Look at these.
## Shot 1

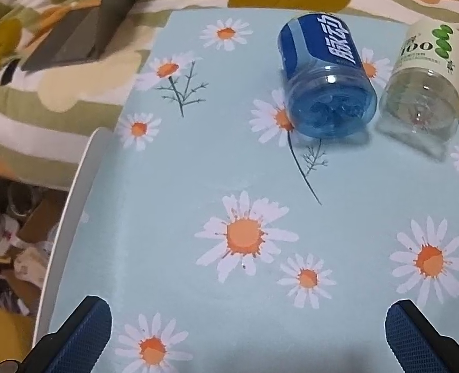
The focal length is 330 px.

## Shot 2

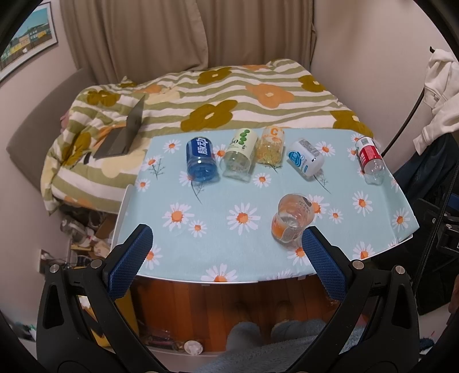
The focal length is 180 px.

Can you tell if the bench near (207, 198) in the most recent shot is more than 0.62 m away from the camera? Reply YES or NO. NO.
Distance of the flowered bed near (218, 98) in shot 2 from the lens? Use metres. The flowered bed near (218, 98) in shot 2 appears at a camera distance of 0.952 m.
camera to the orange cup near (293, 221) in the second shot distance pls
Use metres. The camera depth at the orange cup near (293, 221) in the second shot is 0.242 m.
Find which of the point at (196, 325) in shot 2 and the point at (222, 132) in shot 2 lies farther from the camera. For the point at (196, 325) in shot 2 versus the point at (222, 132) in shot 2, the deeper object is the point at (196, 325) in shot 2.
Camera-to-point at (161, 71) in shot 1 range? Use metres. By my estimate, the point at (161, 71) in shot 1 is 0.305 m from the camera.
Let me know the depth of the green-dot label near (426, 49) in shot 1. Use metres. The depth of the green-dot label near (426, 49) in shot 1 is 0.202 m.
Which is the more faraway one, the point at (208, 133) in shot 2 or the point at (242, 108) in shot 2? Of the point at (208, 133) in shot 2 and the point at (242, 108) in shot 2, the one with the larger depth is the point at (242, 108) in shot 2.
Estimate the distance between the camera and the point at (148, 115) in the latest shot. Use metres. The estimated depth of the point at (148, 115) in the latest shot from the camera is 0.943 m.
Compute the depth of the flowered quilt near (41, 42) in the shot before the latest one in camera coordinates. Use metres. The camera depth at the flowered quilt near (41, 42) in the shot before the latest one is 0.694 m.
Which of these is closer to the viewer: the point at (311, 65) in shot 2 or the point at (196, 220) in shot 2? Weighing the point at (311, 65) in shot 2 against the point at (196, 220) in shot 2 for camera distance, the nearer is the point at (196, 220) in shot 2.
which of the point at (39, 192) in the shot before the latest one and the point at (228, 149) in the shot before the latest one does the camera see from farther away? Given the point at (39, 192) in the shot before the latest one and the point at (228, 149) in the shot before the latest one, the farther one from the lens is the point at (39, 192) in the shot before the latest one.
